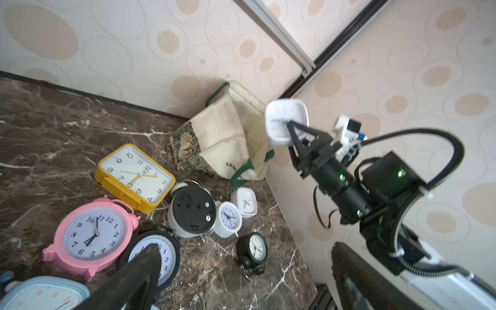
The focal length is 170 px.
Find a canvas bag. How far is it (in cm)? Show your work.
Location: (219, 143)
Edges: (199, 112), (261, 179)
Size in pixels = √((261 - 199)² + (179 - 112)²) = 91 px
Actual size ≈ 25.8 cm
Depth = focal length · actual size / size in pixels = 170 · 25.8 / 91 = 48.2 cm
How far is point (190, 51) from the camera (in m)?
0.53
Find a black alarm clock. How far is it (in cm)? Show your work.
Location: (252, 250)
Edges: (237, 253), (268, 253)
Size in pixels = 268 - 237 = 31 px
Actual size ≈ 9.3 cm
Depth = focal length · actual size / size in pixels = 170 · 9.3 / 31 = 51.0 cm
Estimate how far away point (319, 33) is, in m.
0.66
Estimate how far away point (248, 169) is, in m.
0.48
